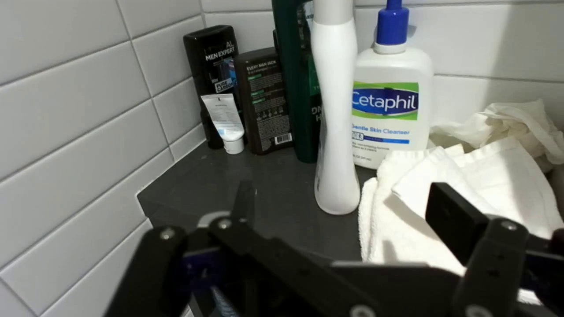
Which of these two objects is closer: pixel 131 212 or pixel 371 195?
pixel 371 195

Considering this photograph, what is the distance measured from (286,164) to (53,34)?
0.936 feet

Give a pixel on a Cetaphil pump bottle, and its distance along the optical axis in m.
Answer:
(387, 106), 0.351 m

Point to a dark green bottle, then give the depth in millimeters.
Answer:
[304, 88], 366 millimeters

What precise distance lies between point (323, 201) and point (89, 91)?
273 millimetres

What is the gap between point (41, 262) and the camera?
1.076 feet

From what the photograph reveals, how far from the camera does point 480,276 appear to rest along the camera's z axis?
0.082 m

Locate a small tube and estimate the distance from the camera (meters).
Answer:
[227,123], 0.454 meters

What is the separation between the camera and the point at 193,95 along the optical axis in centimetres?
47.7

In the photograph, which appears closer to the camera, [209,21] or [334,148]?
[334,148]

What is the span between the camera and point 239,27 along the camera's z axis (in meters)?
0.450

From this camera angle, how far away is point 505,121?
33.1 cm

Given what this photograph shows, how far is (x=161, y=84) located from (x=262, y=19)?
0.158 m

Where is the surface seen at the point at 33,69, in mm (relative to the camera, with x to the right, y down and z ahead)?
(-222, -80, 289)

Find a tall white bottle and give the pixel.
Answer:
[337,110]

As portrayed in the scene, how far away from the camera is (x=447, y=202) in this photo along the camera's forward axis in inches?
5.63

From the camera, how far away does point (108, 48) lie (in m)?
0.349

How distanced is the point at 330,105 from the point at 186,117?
10.57 inches

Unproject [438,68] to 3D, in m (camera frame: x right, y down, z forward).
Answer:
(0.175, -0.102, 0.362)

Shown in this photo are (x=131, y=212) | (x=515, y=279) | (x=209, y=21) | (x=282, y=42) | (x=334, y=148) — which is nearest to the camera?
(x=515, y=279)

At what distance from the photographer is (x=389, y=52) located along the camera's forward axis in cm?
33.2
